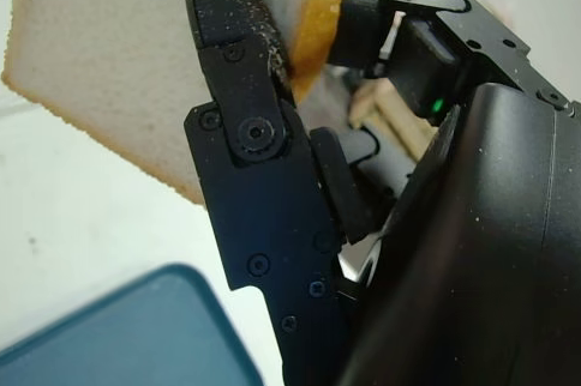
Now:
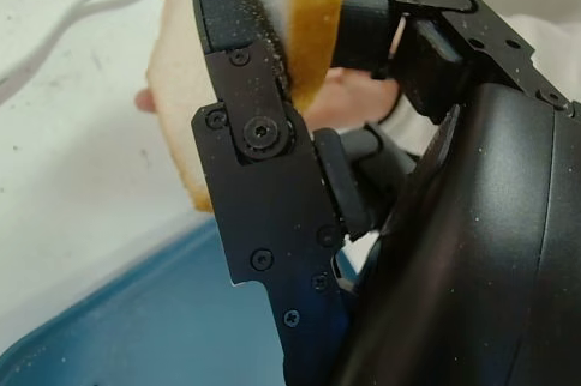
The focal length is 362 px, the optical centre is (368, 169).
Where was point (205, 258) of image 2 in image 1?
[82, 339]
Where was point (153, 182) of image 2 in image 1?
[37, 266]
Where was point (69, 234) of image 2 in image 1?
out of view
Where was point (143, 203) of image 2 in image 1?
[24, 286]
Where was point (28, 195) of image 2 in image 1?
out of view
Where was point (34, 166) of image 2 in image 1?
out of view
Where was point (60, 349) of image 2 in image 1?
out of view
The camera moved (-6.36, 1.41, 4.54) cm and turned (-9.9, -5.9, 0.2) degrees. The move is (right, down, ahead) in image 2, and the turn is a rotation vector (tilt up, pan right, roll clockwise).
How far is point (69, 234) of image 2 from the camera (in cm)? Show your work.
Same point in image 1: out of view, so can't triangulate
Estimated depth ≈ 18.4 cm
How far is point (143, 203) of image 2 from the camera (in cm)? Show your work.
Same point in image 1: (24, 286)
Lens distortion: too large to triangulate
Estimated depth ≈ 22.0 cm
